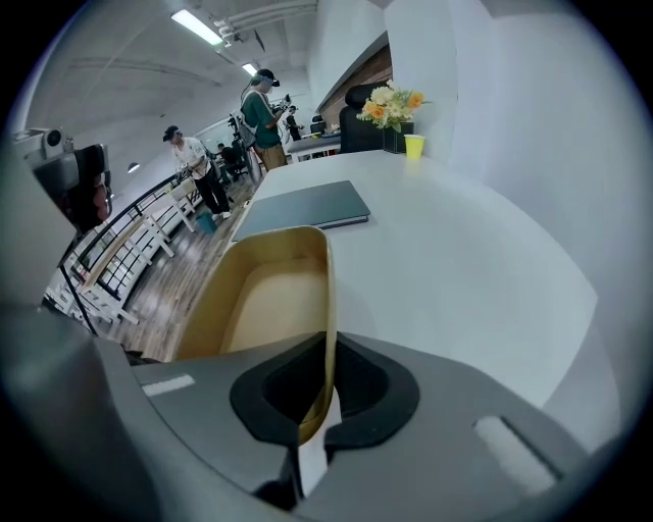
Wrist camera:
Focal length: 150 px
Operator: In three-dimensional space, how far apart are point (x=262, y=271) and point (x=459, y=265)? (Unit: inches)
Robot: 9.0 in
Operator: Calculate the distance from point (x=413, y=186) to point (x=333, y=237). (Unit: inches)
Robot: 8.9 in
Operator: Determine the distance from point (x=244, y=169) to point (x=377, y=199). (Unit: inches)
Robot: 217.3 in
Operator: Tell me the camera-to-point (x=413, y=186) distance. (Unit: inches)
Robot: 11.2 in
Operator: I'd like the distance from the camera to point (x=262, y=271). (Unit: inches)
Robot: 6.8 in
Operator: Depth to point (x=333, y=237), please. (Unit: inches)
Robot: 8.2 in
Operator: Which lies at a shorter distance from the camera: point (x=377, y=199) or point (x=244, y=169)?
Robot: Point (x=377, y=199)
